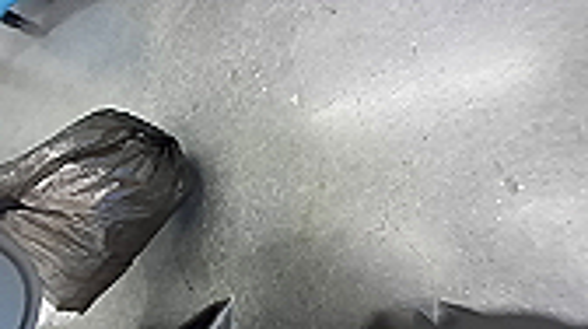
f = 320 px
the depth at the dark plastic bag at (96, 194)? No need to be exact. Around 48 centimeters.
